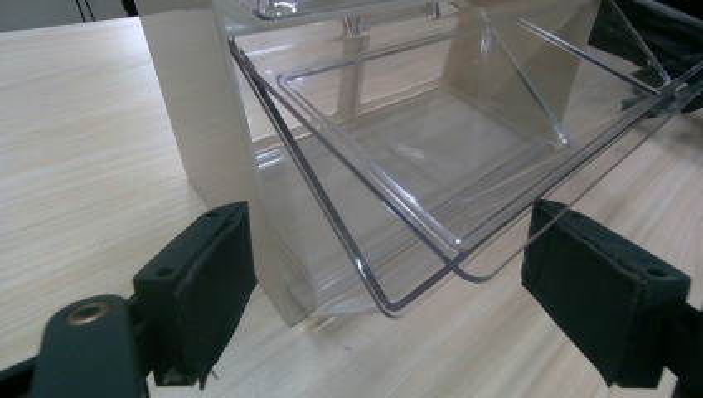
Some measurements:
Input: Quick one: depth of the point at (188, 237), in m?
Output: 0.077 m
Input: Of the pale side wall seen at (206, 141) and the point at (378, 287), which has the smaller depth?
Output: the point at (378, 287)
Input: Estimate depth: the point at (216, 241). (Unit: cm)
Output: 7.7 cm
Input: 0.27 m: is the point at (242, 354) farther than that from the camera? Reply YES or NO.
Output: NO
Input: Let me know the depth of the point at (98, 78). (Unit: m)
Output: 0.304 m
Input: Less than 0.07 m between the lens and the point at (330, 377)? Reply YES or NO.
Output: NO
